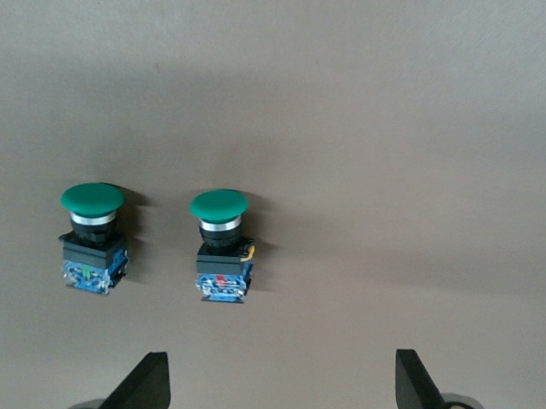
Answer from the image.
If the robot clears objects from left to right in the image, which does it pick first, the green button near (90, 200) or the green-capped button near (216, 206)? the green button
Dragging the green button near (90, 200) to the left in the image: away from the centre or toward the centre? away from the centre
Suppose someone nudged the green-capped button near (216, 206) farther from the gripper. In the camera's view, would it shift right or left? left
